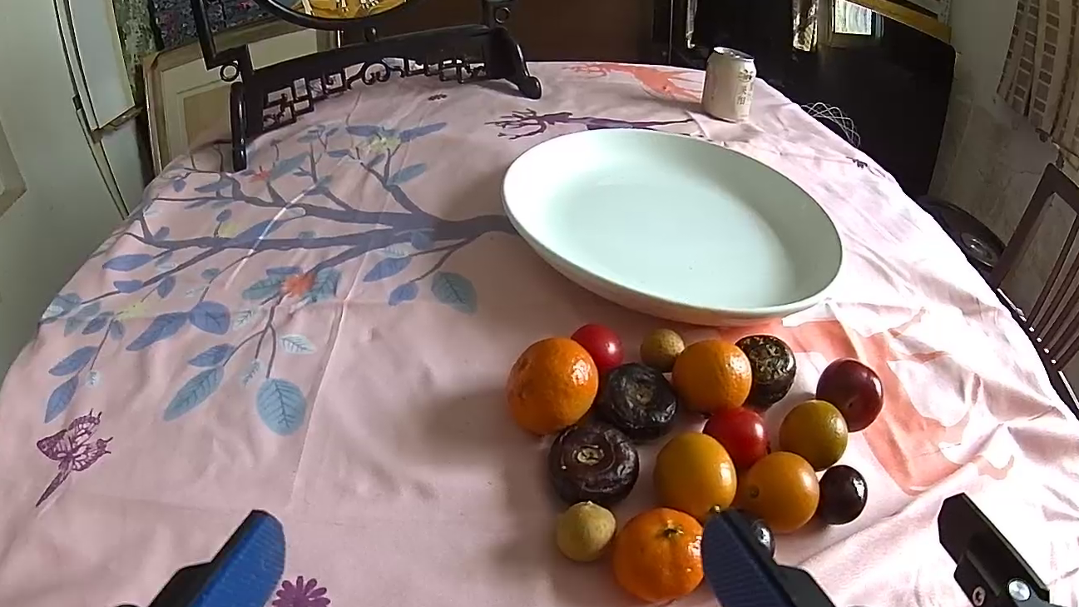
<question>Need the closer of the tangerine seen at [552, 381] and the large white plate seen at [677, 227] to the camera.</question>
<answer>It's the tangerine.</answer>
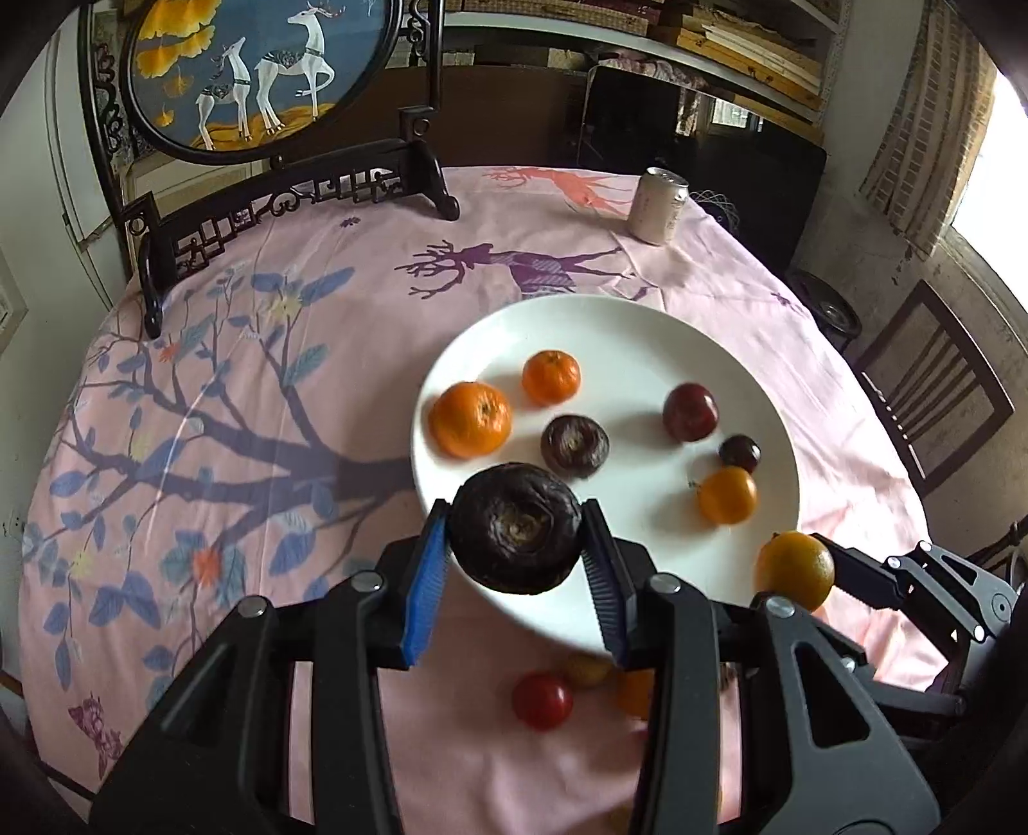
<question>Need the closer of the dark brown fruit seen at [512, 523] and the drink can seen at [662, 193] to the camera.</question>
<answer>It's the dark brown fruit.</answer>
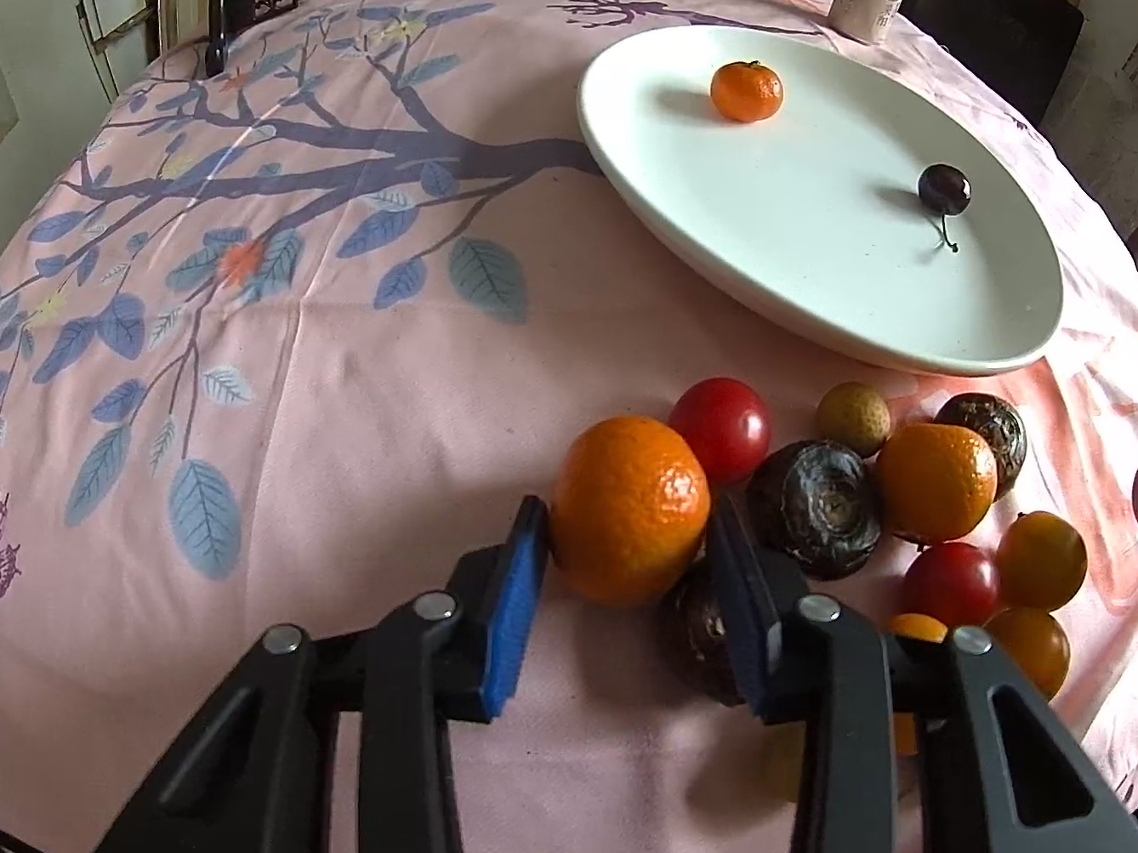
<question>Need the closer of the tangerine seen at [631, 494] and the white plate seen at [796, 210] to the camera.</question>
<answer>It's the tangerine.</answer>
